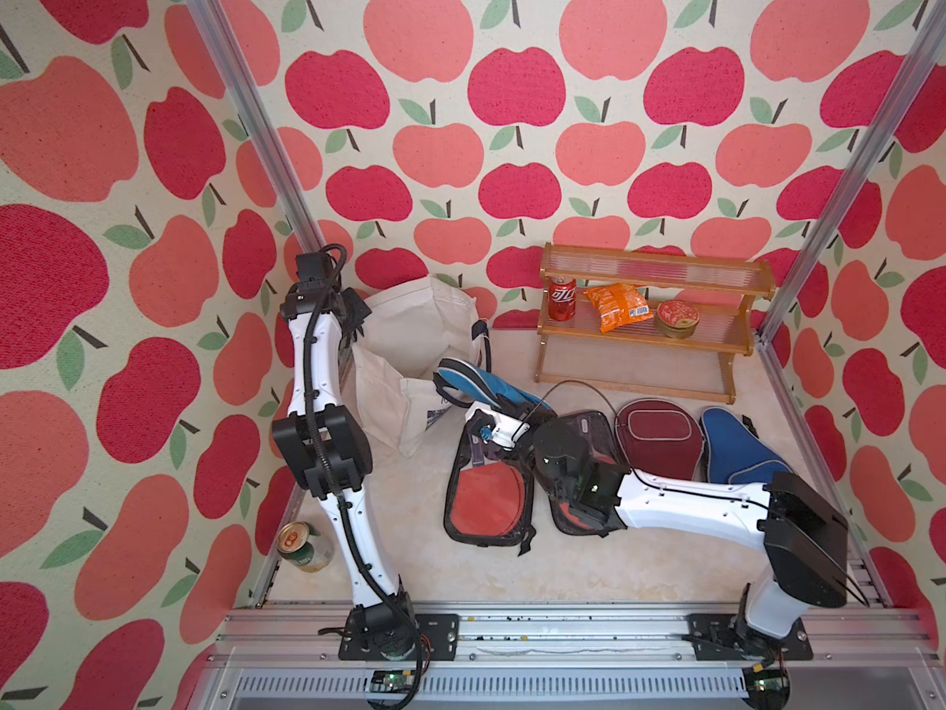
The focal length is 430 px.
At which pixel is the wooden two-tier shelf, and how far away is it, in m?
(629, 298), 1.014 m
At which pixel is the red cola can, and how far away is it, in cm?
(561, 290), 96.4 cm
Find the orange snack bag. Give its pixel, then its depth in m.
(616, 306), 1.005 m
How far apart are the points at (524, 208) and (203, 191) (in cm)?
60.1
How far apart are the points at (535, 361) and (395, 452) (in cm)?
40.9
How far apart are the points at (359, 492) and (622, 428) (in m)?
0.591
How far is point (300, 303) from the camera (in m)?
0.666
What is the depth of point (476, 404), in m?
0.632
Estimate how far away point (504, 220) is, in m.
1.018
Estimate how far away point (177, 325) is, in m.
0.662
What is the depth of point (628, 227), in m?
1.045
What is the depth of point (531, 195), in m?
0.978
